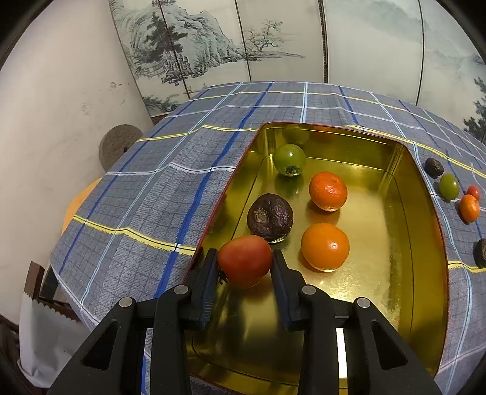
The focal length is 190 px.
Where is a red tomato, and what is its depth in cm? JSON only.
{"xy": [245, 258], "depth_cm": 9.9}
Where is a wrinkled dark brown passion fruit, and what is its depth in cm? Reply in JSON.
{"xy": [270, 214], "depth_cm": 14.6}
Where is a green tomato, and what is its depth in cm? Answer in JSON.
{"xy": [289, 158], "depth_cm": 18.3}
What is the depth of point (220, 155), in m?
0.26
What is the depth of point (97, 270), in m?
0.16
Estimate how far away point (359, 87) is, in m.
0.61
